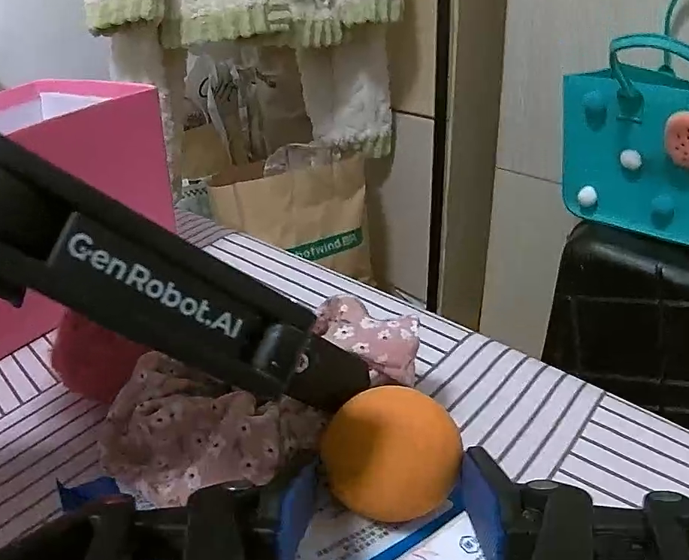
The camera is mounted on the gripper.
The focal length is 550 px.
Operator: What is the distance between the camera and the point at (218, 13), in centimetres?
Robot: 83.7 cm
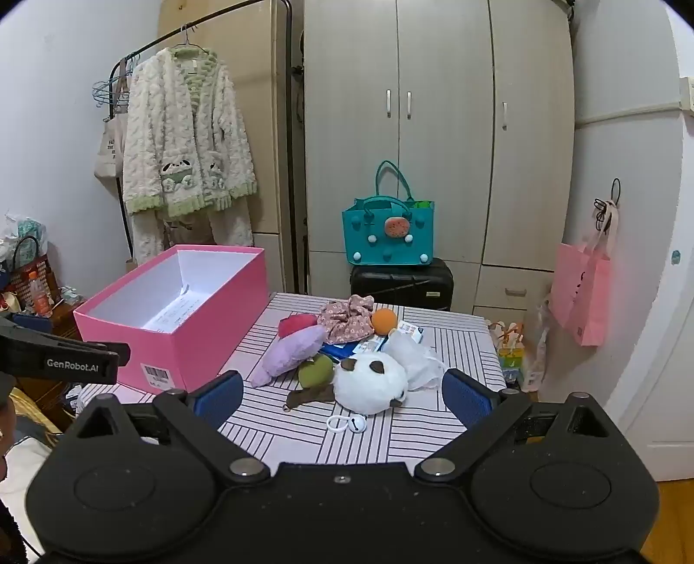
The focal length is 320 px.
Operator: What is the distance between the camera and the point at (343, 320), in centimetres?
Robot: 49.2 cm
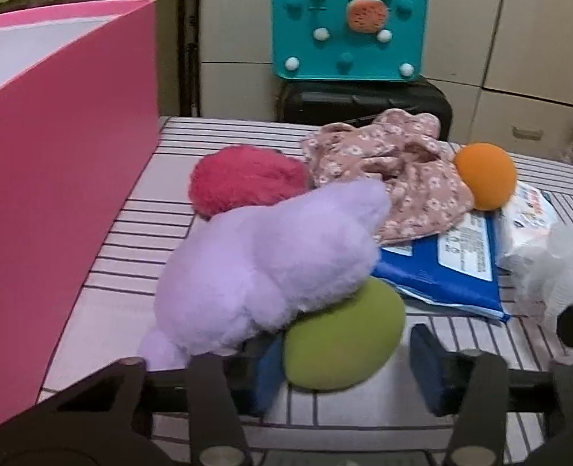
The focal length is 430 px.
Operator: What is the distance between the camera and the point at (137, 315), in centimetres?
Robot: 18.8 cm
